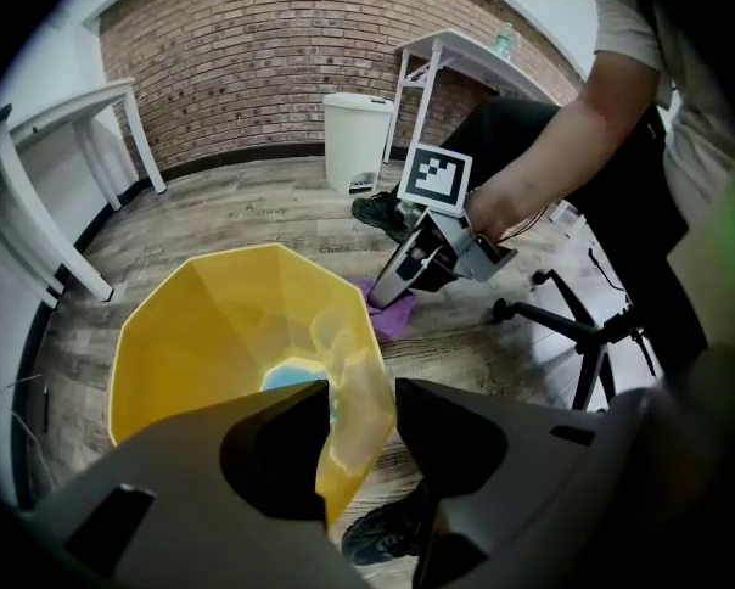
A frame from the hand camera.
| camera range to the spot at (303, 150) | 98 cm |
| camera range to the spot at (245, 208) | 64 cm |
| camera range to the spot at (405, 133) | 101 cm |
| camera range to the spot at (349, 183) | 72 cm |
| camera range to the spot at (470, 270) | 19 cm |
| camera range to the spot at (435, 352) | 42 cm |
